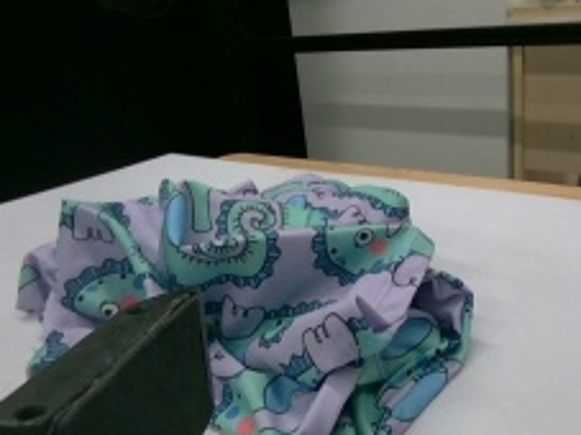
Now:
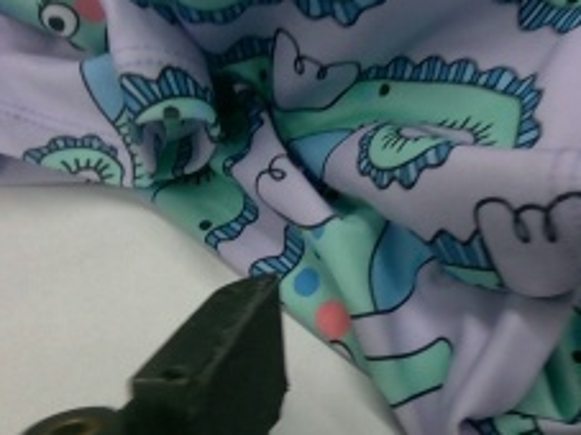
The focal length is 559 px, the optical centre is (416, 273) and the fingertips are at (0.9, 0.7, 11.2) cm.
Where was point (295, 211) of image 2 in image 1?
[226, 370]
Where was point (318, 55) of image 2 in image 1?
[243, 304]
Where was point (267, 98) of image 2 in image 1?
[218, 334]
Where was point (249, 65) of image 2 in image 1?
[209, 317]
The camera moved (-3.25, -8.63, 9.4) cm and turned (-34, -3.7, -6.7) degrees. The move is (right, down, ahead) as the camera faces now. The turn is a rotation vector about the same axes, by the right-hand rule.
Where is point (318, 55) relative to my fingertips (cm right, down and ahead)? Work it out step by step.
In image 1: (243, 304)
Lens distortion: small
Without the rotation = (243, 304) rotated by (34, 3.7, 6.7) degrees = (276, -80)
Shift in y = -80 - 55 = -135 px
Pixels from centre = -80 - 273 = -353 px
Depth = (focal length * move down - pixels from centre * move ahead) / shift = (559 * (-8.63) - (-353) * 9.4) / (-135) = (-4824.17 - (-3318.2)) / (-135) = -1505.97 / (-135) = 11.2 cm
Right of the camera = (x - centre x) * depth / focal length = (318 - 416) * 11.2 / 559 = -2.0 cm
Down from the camera = (y - centre y) * depth / focal length = (55 - 273) * 11.2 / 559 = -4.4 cm
From the fingertips = (right, down, depth) - fingertips = (-2.0, -4.4, 11.2) - (0.9, 0.7, 11.2) = (-2.9, -5.1, 0.0) cm
Would closing now pinch that exact spot? no
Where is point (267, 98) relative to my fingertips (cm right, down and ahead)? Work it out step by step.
In image 1: (218, 334)
Lens distortion: small
Without the rotation = (218, 334) rotated by (34, 3.7, 6.7) degrees = (250, -44)
Shift in y = -44 - 98 = -142 px
Pixels from centre = -44 - 273 = -317 px
Depth = (focal length * move down - pixels from centre * move ahead) / shift = (559 * (-8.63) - (-317) * 9.4) / (-142) = (-4824.17 - (-2979.8)) / (-142) = -1844.37 / (-142) = 13.0 cm
Right of the camera = (x - centre x) * depth / focal length = (267 - 416) * 13.0 / 559 = -3.5 cm
Down from the camera = (y - centre y) * depth / focal length = (98 - 273) * 13.0 / 559 = -4.1 cm
From the fingertips = (right, down, depth) - fingertips = (-3.5, -4.1, 13.0) - (0.9, 0.7, 11.2) = (-4.4, -4.8, 1.8) cm
Would closing now pinch that exact spot? no
